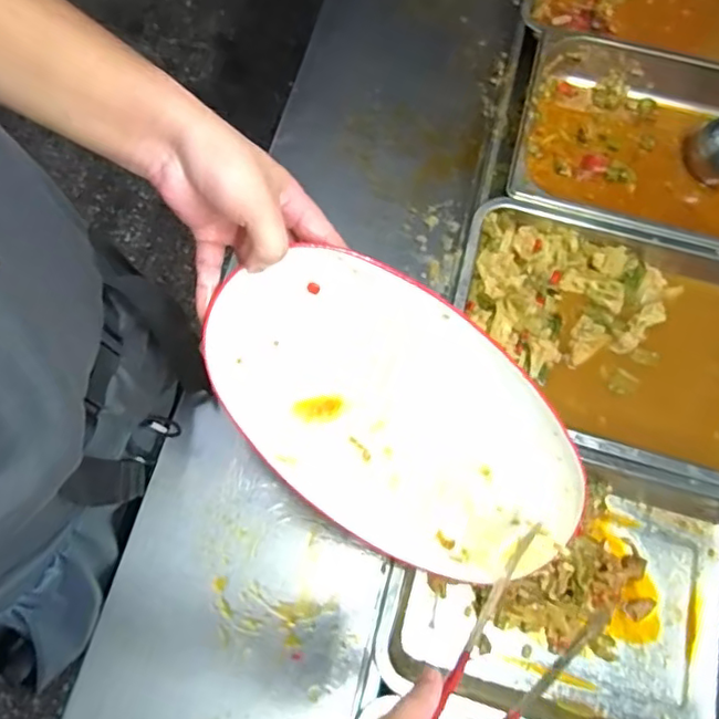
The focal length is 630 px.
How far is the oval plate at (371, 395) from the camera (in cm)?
48.6
